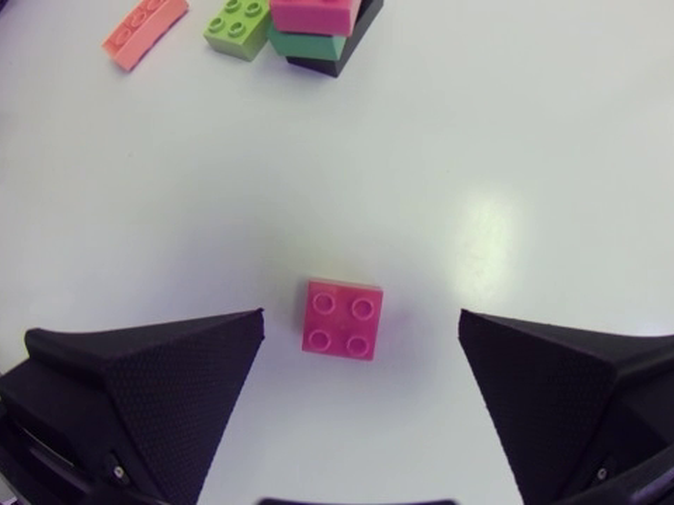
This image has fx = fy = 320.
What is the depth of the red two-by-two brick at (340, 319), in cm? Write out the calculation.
Physical size ≈ 3.1 cm
Edge pixels: (303, 314), (378, 325)
Apparent size = √((378 - 303)² + (325 - 314)²) = 76 px
Distance from the camera = focal length × physical size / apparent size = 320 × 3.1 / 76 = 13.1 cm
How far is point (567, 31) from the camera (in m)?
0.155
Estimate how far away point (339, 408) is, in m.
0.146
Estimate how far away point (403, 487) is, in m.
0.142
